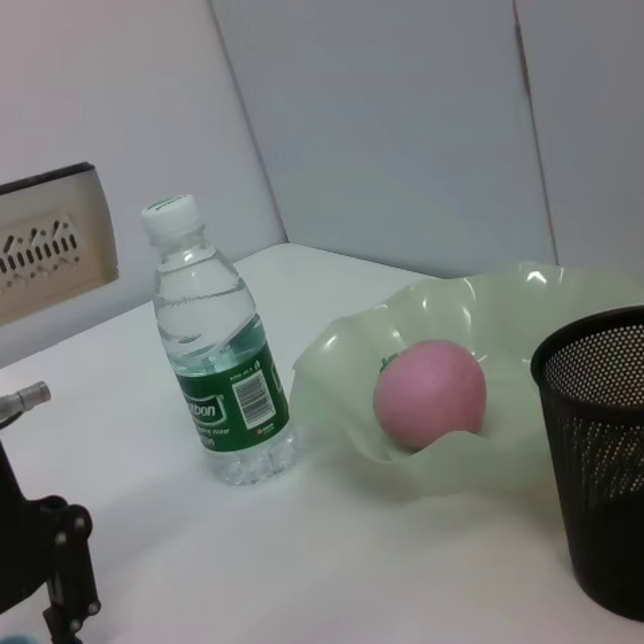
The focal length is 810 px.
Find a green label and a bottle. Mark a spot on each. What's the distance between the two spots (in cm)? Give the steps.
Green label: pixel (236, 405), depth ≈ 47.3 cm
Bottle: pixel (209, 325), depth ≈ 45.9 cm
Offset across the image ≈ 4.9 cm
Depth offset = 47.3 - 45.9 = 1.4 cm
Total distance = sqrt(offset across the image^2 + depth offset^2) = sqrt(4.9^2 + 1.4^2) = 5.1 cm
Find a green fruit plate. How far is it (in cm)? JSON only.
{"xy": [499, 314], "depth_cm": 54.4}
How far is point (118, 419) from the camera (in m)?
0.637
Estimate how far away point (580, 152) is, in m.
0.538
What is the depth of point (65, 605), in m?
0.349
